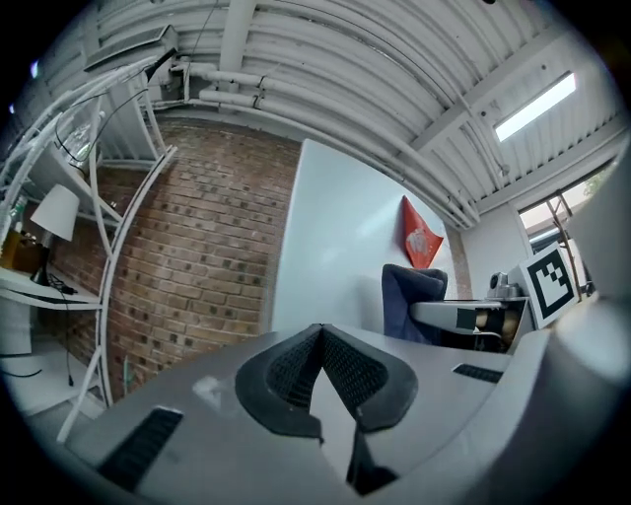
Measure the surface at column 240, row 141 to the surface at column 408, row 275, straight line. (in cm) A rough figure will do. Close to 137 centimetres.
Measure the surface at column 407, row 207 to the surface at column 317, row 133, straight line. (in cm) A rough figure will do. Close to 114 centimetres.
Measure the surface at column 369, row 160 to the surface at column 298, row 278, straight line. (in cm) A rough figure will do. Close to 148 centimetres.
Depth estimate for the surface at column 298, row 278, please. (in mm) The depth is 168 millimetres.
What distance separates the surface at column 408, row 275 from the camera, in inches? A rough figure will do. It's about 6 inches away.
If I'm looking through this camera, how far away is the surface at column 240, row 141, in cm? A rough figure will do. Maybe 92 centimetres.
